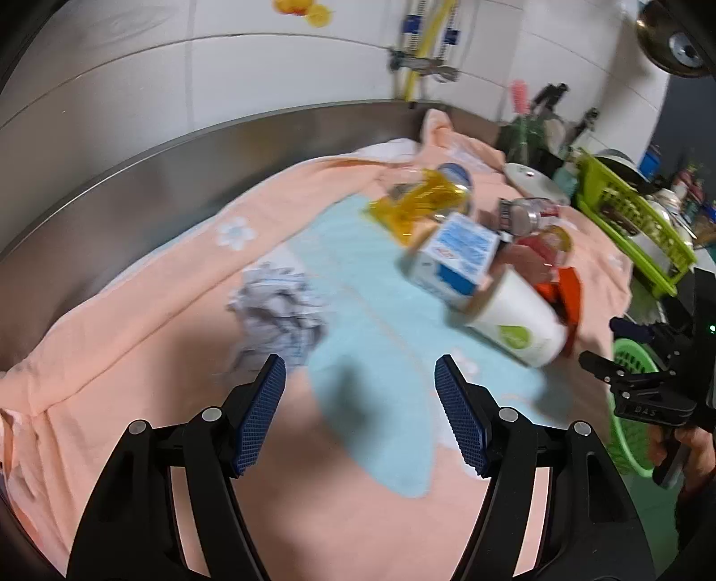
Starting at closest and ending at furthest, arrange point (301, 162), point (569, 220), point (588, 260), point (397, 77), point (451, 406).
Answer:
point (451, 406)
point (301, 162)
point (588, 260)
point (397, 77)
point (569, 220)

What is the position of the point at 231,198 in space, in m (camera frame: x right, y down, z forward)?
(-0.151, -0.106, 0.287)

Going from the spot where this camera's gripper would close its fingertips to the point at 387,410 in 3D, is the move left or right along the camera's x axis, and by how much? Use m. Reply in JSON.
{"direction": "right", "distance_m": 0.020}

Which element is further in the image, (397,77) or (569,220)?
(569,220)

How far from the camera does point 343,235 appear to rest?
31.0 centimetres

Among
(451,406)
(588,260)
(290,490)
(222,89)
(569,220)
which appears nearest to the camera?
(451,406)

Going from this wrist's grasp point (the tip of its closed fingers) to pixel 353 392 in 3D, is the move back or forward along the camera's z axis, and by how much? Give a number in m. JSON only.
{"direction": "forward", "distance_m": 0.061}

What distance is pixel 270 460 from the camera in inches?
5.82

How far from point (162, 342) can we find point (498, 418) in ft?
0.774

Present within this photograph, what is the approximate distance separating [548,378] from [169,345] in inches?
13.72

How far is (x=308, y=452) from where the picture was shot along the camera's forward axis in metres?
0.156

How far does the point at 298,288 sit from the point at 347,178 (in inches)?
10.63

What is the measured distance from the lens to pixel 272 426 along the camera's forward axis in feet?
0.537

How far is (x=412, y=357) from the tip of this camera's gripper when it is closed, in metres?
0.101

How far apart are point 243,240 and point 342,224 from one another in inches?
4.80

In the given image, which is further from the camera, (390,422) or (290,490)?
(390,422)

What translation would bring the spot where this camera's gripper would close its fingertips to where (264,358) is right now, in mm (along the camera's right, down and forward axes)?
(-59, 8, 29)

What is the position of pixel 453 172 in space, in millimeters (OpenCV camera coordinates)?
(132, -165, 353)

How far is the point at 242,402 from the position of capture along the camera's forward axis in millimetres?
79

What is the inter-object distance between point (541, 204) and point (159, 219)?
50.1 centimetres

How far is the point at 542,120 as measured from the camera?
1.971 ft

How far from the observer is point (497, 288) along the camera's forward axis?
205 mm

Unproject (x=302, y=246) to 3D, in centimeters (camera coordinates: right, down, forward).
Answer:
(-6.2, -4.5, 28.8)

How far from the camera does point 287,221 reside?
0.956 ft

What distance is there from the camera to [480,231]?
29.0cm

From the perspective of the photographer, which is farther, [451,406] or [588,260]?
[588,260]

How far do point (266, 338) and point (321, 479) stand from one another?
0.101m
